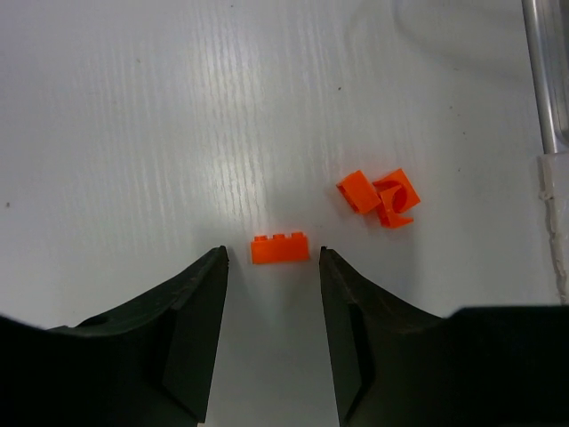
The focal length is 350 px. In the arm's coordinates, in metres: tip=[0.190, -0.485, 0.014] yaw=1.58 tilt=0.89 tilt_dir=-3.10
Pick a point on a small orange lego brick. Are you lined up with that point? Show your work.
Small orange lego brick: pixel (280, 248)
Where the gripper would land if lowered straight down: (272, 257)
Error right in the image: about 0.004 m
Error up in the image: about 0.003 m
Image right, in the arm's axes = (cos(yaw), sin(yaw)) = (cos(1.58), sin(1.58)) = (-0.009, 1.000)
Image up, in the arm's axes = (-sin(yaw), cos(yaw)) = (-1.000, -0.009)
Move = error right * image right + error up * image up = 0.004 * (-0.009, 1.000) + 0.003 * (-1.000, -0.009) = (-0.003, 0.004) m
Goal = tip + move = (0.190, -0.485) + (-0.003, 0.004) = (0.187, -0.481) m
Length of the move = sqrt((-0.003)^2 + 0.004^2) = 0.005 m
Lined up (within 0.02 m)? 0.005 < 0.02, so yes
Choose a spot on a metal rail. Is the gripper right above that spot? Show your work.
Metal rail: pixel (540, 71)
Where the gripper would land if lowered straight down: (272, 257)
Error right in the image: about 0.117 m
Error up in the image: about 0.079 m
Image right, in the arm's axes = (cos(yaw), sin(yaw)) = (cos(1.58), sin(1.58)) = (-0.009, 1.000)
Image up, in the arm's axes = (-sin(yaw), cos(yaw)) = (-1.000, -0.009)
Move = error right * image right + error up * image up = 0.117 * (-0.009, 1.000) + 0.079 * (-1.000, -0.009) = (-0.080, 0.116) m
Goal = tip + move = (0.190, -0.485) + (-0.080, 0.116) = (0.110, -0.369) m
Length of the move = sqrt((-0.080)^2 + 0.116^2) = 0.141 m
Lined up (within 0.02 m)? 0.141 >= 0.02, so no
